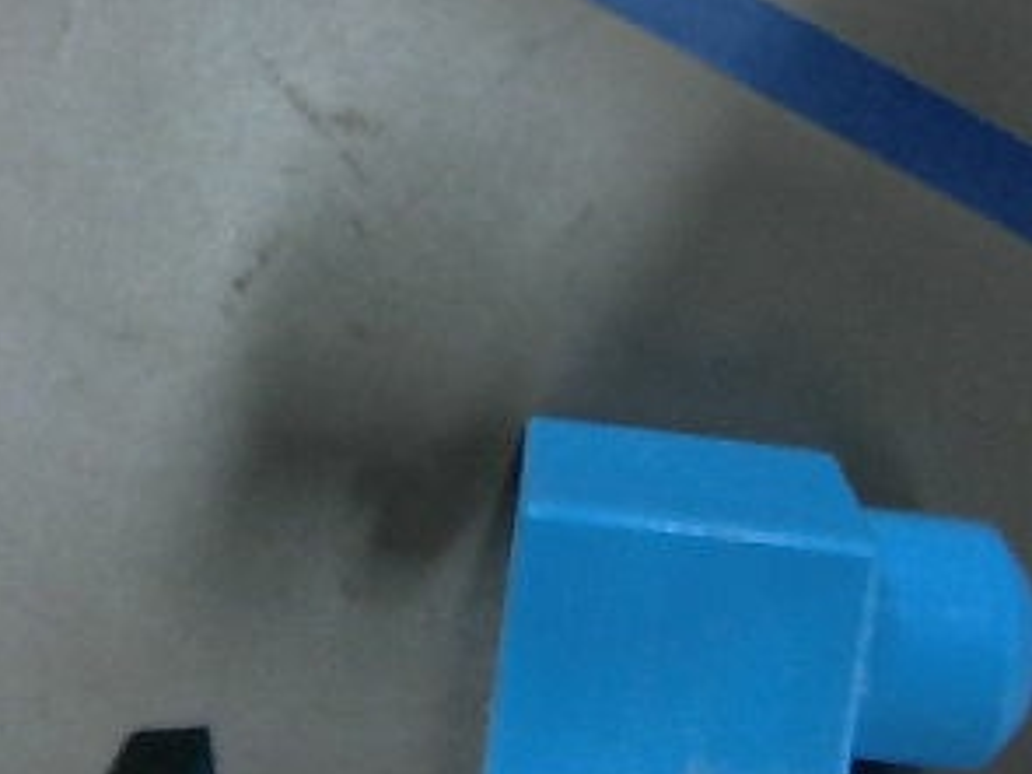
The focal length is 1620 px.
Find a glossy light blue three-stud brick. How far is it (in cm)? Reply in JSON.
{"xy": [739, 646], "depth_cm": 16.7}
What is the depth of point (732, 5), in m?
0.187
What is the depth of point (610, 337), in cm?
19.3
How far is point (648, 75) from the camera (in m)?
0.188
